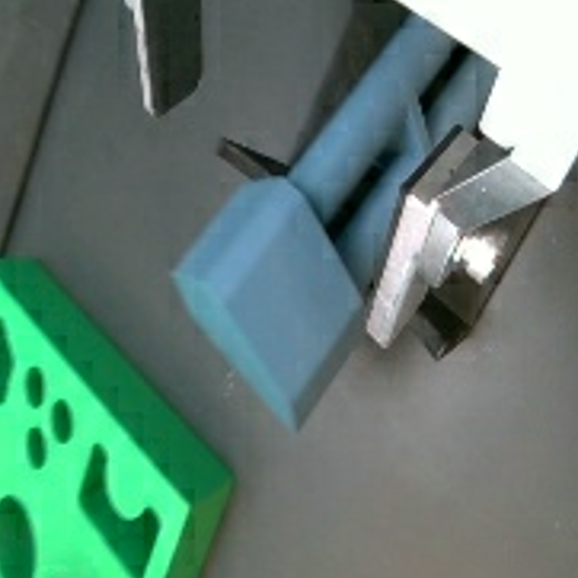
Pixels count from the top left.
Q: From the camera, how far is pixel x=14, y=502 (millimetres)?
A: Pixel x=14, y=502 sits about 365 millimetres away.
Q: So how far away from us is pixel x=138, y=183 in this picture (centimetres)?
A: Somewhere near 35.1 centimetres.
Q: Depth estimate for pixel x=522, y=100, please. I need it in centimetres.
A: The depth is 9.8 centimetres.
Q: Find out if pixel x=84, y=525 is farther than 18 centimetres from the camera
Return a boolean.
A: True
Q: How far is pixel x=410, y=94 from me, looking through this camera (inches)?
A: It's 7.7 inches away.
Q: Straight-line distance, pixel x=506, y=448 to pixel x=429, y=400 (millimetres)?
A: About 38 millimetres.
